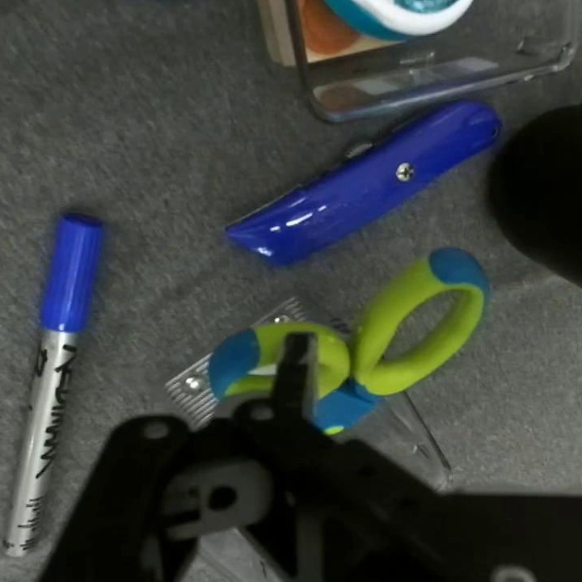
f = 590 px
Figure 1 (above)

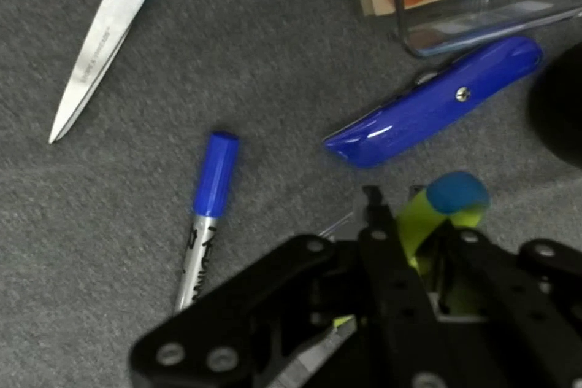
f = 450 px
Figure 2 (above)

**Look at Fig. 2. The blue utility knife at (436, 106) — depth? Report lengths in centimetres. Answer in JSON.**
{"answer_cm": 25.7}

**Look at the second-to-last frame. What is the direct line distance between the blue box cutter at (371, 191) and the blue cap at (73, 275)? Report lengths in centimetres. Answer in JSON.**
{"answer_cm": 12.7}

